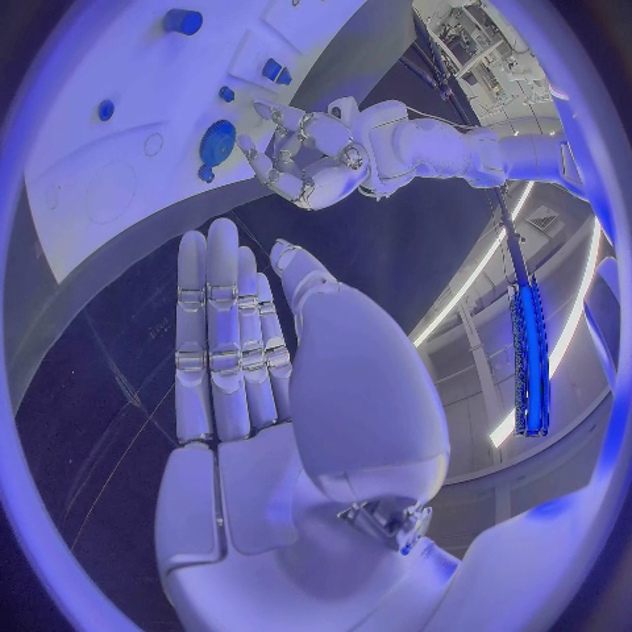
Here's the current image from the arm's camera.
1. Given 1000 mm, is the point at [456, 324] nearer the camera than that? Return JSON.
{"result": false}
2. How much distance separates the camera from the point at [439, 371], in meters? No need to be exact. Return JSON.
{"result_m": 2.13}
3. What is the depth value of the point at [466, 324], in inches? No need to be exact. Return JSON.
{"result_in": 76}
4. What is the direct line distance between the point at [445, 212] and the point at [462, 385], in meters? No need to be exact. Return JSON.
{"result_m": 2.02}
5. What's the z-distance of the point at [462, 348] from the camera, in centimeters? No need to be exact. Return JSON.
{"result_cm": 199}
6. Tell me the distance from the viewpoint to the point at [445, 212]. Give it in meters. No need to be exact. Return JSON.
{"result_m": 0.79}
